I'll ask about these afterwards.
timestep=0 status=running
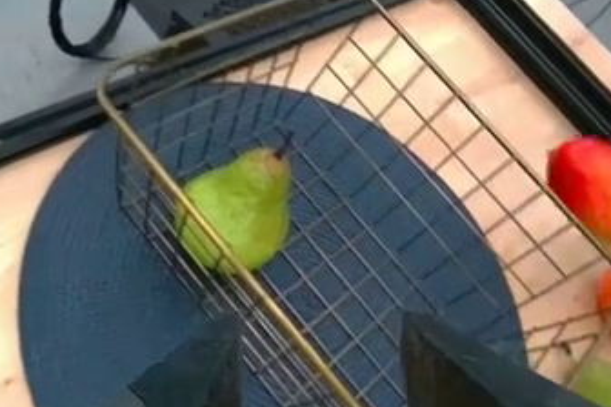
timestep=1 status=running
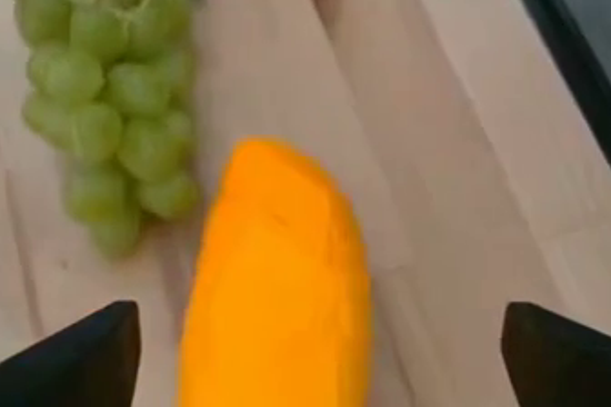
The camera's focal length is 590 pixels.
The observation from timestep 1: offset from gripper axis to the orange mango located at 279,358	Left: 0 inches, then down: 1 inch
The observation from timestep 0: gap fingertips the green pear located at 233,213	10 inches
